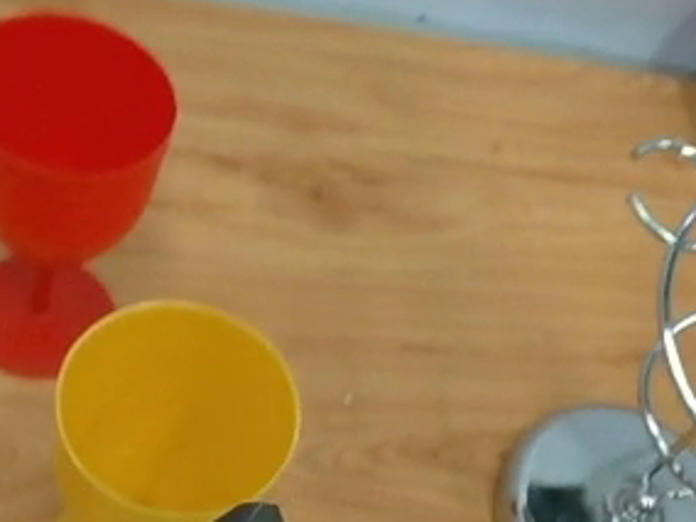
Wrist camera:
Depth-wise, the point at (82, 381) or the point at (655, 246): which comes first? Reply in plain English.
In this photo, of the point at (82, 381) and the point at (655, 246), the one closer to the camera is the point at (82, 381).
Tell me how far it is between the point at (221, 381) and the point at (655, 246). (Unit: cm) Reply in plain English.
The segment joining the point at (221, 381) and the point at (655, 246) has a length of 41.2 centimeters.
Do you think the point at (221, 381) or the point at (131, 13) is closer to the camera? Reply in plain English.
Looking at the point at (221, 381) and the point at (131, 13), the camera sits closer to the point at (221, 381).
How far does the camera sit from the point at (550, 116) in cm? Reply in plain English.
From where the picture was taken, the point at (550, 116) is about 76.7 centimeters away.
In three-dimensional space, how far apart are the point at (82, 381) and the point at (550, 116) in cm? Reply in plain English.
The vector from the point at (82, 381) to the point at (550, 116) has a length of 47.3 centimeters.
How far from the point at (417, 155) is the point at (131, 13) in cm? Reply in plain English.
From the point at (131, 13) to the point at (417, 155) it is 19.7 centimeters.
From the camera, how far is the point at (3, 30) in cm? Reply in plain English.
From the viewpoint of this photo, the point at (3, 30) is 44.6 centimeters away.
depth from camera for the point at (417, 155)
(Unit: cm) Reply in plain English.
Looking through the camera, the point at (417, 155) is about 70.7 centimeters away.
